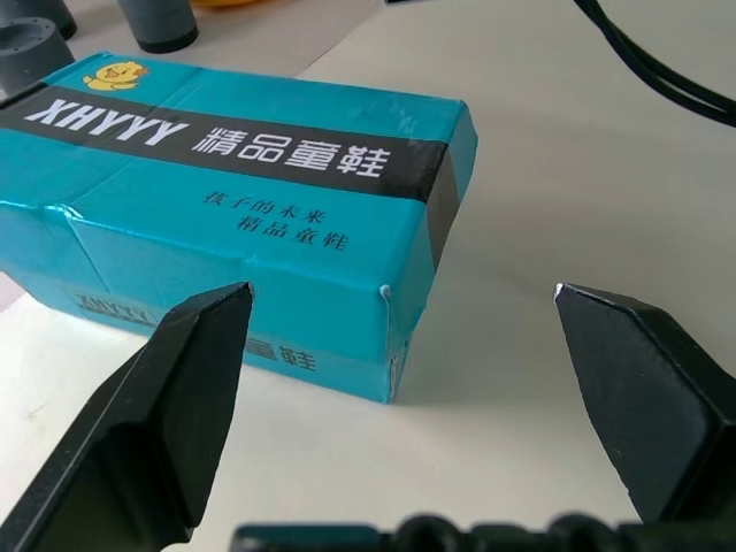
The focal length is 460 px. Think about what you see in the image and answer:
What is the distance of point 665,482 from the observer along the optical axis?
67 millimetres

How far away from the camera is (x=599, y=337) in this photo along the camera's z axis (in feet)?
0.280

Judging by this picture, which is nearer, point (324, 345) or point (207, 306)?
point (207, 306)

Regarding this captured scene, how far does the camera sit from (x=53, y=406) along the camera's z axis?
0.187 m

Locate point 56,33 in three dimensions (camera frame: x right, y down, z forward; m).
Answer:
(-0.203, -0.160, 0.293)

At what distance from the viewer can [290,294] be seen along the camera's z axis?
0.447ft

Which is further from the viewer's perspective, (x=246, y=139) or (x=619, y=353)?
(x=246, y=139)

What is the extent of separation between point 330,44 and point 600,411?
0.361m

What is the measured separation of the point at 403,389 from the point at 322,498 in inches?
2.06

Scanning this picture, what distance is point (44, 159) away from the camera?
0.545ft

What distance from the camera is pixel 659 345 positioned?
0.069 meters

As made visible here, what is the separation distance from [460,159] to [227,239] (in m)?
0.099

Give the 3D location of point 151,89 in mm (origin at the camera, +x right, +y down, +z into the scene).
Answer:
(-95, -83, 197)

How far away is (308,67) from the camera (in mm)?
347

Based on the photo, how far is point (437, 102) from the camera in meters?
0.183

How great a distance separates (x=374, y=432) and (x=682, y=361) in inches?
5.13

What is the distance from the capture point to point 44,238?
15.9 centimetres

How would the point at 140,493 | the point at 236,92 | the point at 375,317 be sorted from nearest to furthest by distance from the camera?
1. the point at 140,493
2. the point at 375,317
3. the point at 236,92

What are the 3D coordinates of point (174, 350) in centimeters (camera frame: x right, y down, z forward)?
(-2.9, 1.1, 6.9)

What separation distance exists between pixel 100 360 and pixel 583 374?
195 millimetres

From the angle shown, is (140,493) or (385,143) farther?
(385,143)

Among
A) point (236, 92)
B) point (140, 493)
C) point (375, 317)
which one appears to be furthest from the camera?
point (236, 92)
